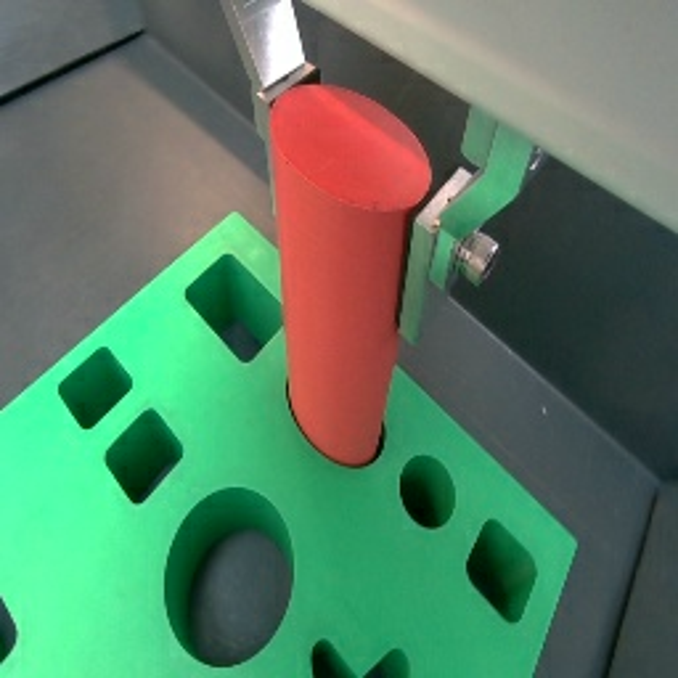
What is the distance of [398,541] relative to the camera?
0.592ft

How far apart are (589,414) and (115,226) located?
1.165ft

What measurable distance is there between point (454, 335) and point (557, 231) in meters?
0.082

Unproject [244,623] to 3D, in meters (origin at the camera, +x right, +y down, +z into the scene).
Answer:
(-0.043, 0.106, 0.202)

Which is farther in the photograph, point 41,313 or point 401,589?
point 41,313

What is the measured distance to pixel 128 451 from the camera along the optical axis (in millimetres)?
194

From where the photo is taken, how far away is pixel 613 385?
0.842 feet

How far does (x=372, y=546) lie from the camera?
178mm

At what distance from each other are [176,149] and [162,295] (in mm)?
180

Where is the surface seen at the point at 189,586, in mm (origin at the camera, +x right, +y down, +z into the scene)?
(-69, 91, 200)

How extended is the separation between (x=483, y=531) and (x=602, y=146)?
0.161m

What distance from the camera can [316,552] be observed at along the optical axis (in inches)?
6.88

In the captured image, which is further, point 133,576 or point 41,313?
point 41,313

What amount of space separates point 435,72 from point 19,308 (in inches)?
11.89

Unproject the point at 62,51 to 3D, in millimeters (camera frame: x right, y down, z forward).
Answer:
(-258, -207, 392)

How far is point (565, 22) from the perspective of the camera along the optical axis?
0.063m

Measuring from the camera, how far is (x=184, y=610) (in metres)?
0.189

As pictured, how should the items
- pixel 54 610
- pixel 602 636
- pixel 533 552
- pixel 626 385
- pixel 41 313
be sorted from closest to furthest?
pixel 54 610 < pixel 533 552 < pixel 602 636 < pixel 626 385 < pixel 41 313

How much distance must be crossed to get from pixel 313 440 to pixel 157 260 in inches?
7.27

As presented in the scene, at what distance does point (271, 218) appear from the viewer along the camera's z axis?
12.93 inches

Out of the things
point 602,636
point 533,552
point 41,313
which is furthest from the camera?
point 41,313

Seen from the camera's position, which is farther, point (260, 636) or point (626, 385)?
point (626, 385)

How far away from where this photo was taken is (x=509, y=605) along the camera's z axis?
190 mm
